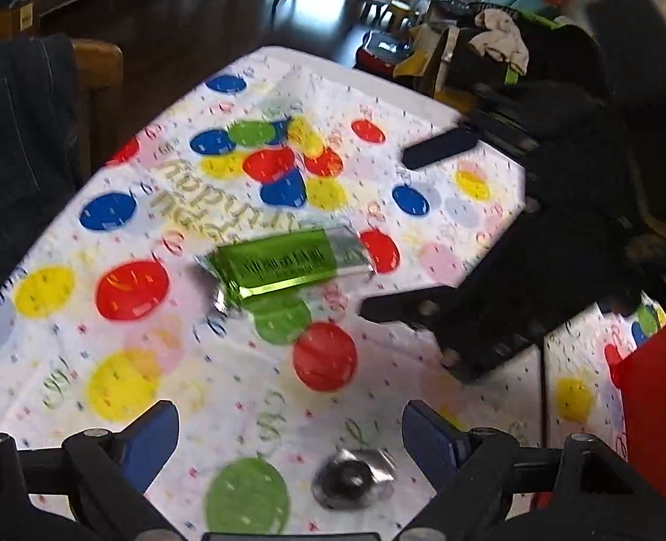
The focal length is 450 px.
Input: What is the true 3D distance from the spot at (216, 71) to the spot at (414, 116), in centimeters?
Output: 175.4cm.
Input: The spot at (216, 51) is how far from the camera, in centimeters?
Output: 214.6cm.
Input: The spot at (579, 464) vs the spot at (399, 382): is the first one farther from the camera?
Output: No.
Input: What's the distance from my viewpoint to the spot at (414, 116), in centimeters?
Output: 55.8cm.
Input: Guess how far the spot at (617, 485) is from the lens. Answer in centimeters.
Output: 7.1cm.
